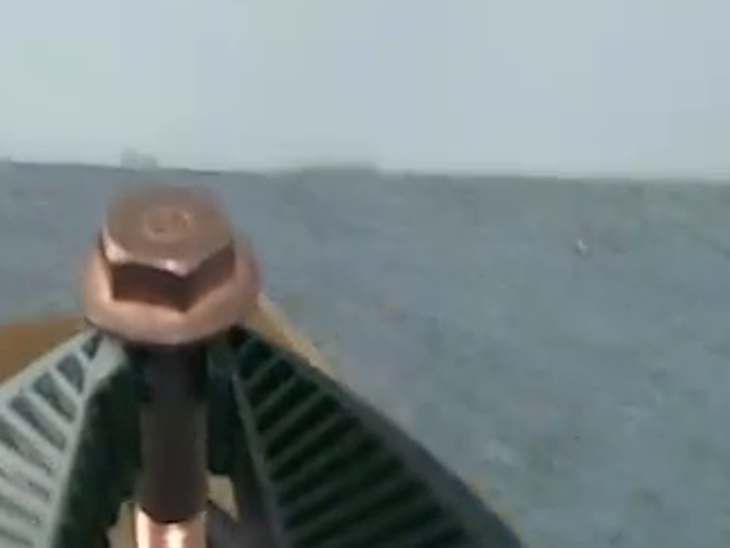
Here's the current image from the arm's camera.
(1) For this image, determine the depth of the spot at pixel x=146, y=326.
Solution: 0.111 m.
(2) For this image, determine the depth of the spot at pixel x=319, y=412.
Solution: 0.103 m.
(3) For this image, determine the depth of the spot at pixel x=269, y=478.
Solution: 0.095 m.
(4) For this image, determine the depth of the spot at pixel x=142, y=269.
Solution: 0.110 m.
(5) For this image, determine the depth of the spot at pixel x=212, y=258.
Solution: 0.112 m.
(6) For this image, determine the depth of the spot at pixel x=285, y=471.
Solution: 0.097 m.
